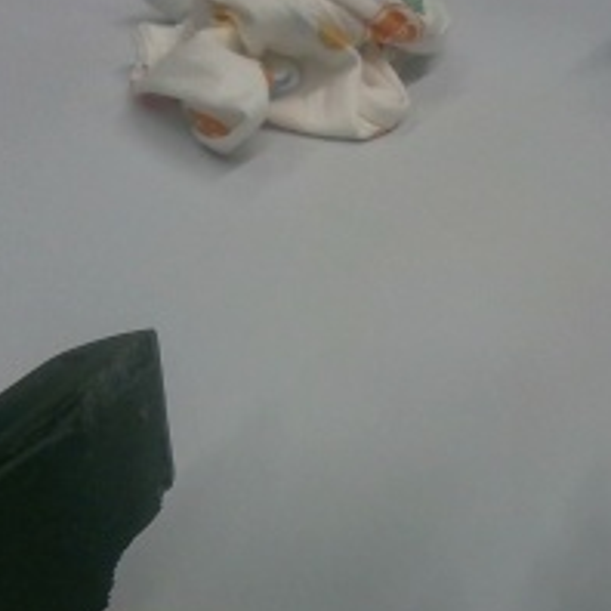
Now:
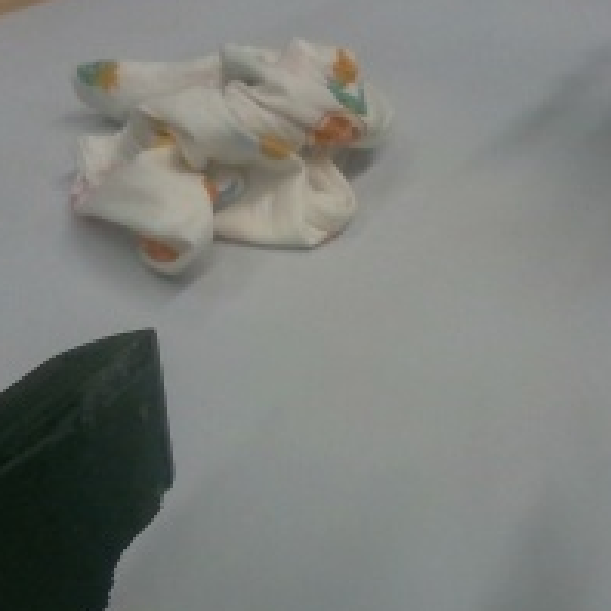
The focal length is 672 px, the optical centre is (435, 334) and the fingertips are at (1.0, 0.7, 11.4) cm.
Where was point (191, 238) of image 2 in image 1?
[245, 110]
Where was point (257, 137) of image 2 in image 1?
[316, 23]
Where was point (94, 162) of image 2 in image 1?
[154, 49]
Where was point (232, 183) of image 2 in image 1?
[288, 74]
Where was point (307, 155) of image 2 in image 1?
[363, 51]
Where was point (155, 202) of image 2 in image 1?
[212, 75]
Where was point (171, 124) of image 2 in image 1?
[231, 6]
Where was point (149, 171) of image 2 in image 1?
[207, 47]
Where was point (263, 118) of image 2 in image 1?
[323, 6]
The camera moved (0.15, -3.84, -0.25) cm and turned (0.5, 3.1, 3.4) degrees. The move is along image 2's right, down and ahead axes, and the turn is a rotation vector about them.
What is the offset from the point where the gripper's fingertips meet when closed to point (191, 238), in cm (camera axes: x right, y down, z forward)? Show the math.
Same point in image 1: (245, 110)
Lens distortion: small
Without the rotation = (245, 110) rotated by (-0.5, -3.1, -3.4) degrees = (193, 126)
Disparity in y = 126 - 238 = -112 px
Pixels from centre = 126 - 334 = -208 px
Depth = (focal length × move down - pixels from centre × move ahead) / disparity = (672 × (-3.84) - (-208) × (-0.25)) / (-112) = (-2580.48 - 52) / (-112) = -2632.48 / (-112) = 23.5 cm
Right of the camera = (x - centre x) × depth / focal length = (191 - 435) × 23.5 / 672 = -8.5 cm
Down from the camera = (y - centre y) × depth / focal length = (238 - 334) × 23.5 / 672 = -3.4 cm
From the fingertips = (right, down, depth) - fingertips = (-8.5, -3.4, 23.5) - (1.0, 0.7, 11.4) = (-9.5, -4.1, 12.1) cm
Is that point where the fingertips would close? no
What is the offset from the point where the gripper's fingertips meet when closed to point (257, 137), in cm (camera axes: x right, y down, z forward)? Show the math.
Same point in image 1: (316, 23)
Lens distortion: small
Without the rotation = (316, 23) rotated by (-0.5, -3.1, -3.4) degrees = (260, 35)
Disparity in y = 35 - 137 = -102 px
Pixels from centre = 35 - 334 = -299 px
Depth = (focal length × move down - pixels from centre × move ahead) / disparity = (672 × (-3.84) - (-299) × (-0.25)) / (-102) = (-2580.48 - 74.75) / (-102) = -2655.23 / (-102) = 26.0 cm
Right of the camera = (x - centre x) × depth / focal length = (257 - 435) × 26.0 / 672 = -6.9 cm
Down from the camera = (y - centre y) × depth / focal length = (137 - 334) × 26.0 / 672 = -7.6 cm
From the fingertips = (right, down, depth) - fingertips = (-6.9, -7.6, 26.0) - (1.0, 0.7, 11.4) = (-7.9, -8.3, 14.6) cm
Is that point where the fingertips would close? no
